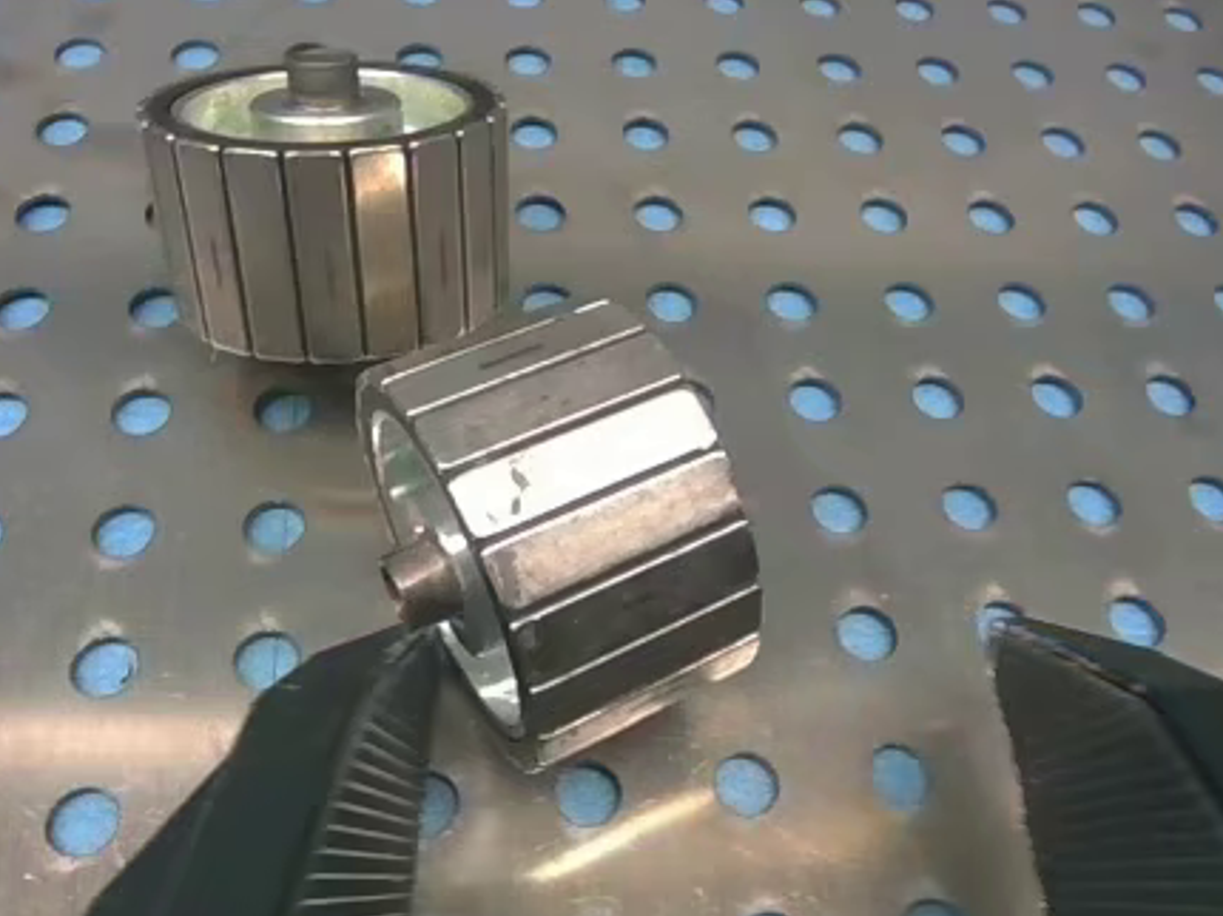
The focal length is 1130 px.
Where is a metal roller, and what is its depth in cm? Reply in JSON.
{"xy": [325, 183], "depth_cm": 10.9}
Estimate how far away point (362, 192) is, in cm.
11.1
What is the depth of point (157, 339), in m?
0.14
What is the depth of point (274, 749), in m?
0.08
